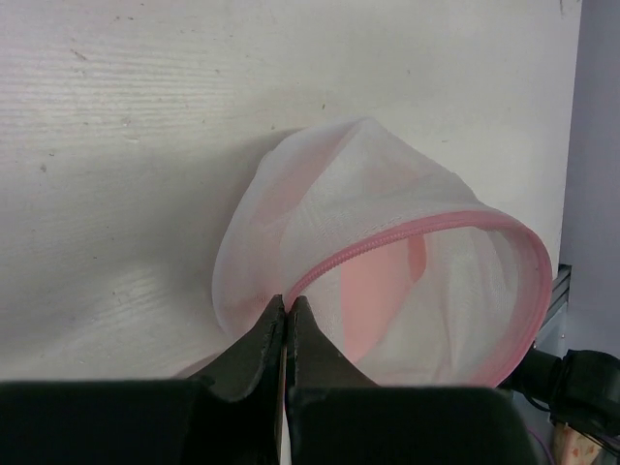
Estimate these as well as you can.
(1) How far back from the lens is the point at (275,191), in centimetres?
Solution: 21.2 centimetres
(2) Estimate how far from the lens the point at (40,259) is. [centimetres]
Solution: 15.7 centimetres
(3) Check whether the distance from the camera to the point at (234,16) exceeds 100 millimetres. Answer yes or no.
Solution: Yes
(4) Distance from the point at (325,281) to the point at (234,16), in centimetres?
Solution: 15.3 centimetres
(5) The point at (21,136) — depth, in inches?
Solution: 5.8 inches
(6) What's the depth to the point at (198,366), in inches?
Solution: 8.4 inches
